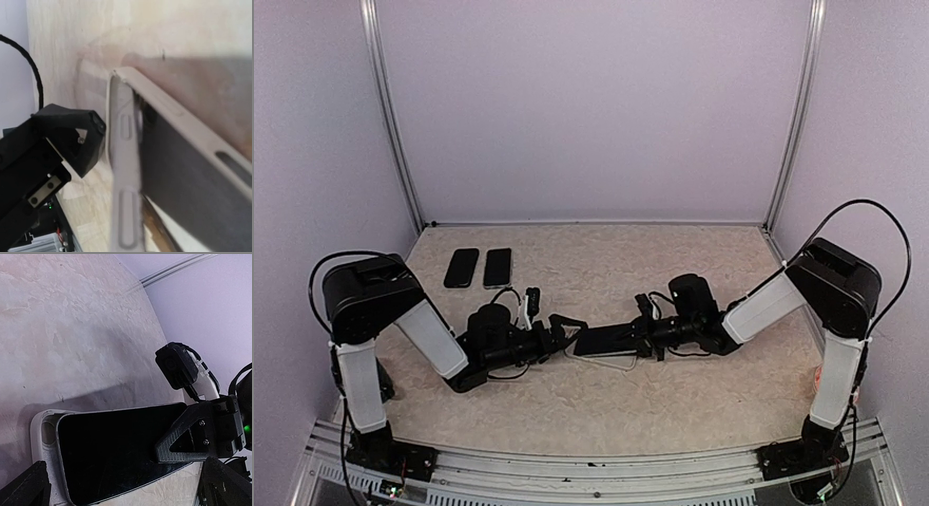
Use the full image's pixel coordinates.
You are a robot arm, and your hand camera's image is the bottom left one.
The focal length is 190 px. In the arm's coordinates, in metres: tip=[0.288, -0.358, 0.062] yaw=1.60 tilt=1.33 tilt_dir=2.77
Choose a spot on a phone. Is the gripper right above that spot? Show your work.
Phone: at (112, 448)
Where the gripper would land: (75, 475)
Error right in the image ≈ 0.021 m
Error up in the image ≈ 0.023 m
Image right, in the arm's axes = (cos(yaw), sin(yaw)) = (cos(1.60), sin(1.60)) = (-0.029, 1.000)
Image up, in the arm's axes = (-sin(yaw), cos(yaw)) = (-1.000, -0.029)
Move = error right · image right + error up · image up = 0.021 · (-0.029, 1.000) + 0.023 · (-1.000, -0.029) = (-0.024, 0.020) m
Target = tip + move = (0.288, -0.358) + (-0.024, 0.020) = (0.264, -0.338) m
Distance to move = √((-0.024)² + 0.020²) = 0.031 m
Lined up (within 0.02 m)? 0.031 ≥ 0.02, so no
